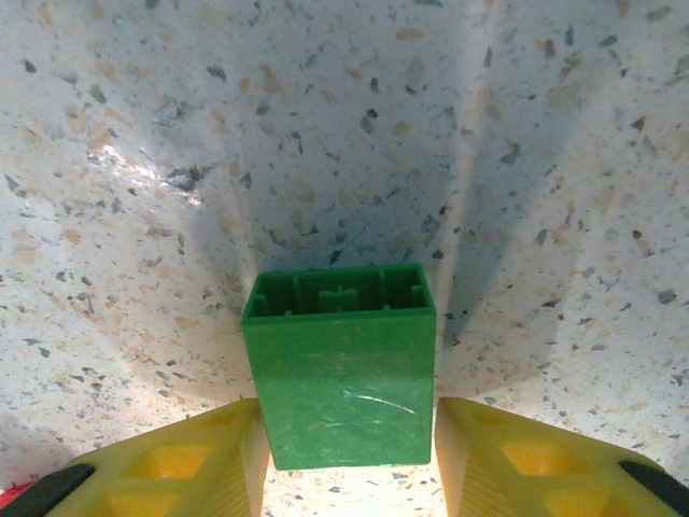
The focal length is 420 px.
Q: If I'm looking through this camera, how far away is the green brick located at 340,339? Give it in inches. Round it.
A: I'd estimate 3in.
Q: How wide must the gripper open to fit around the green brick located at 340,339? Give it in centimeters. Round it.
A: 3cm wide.
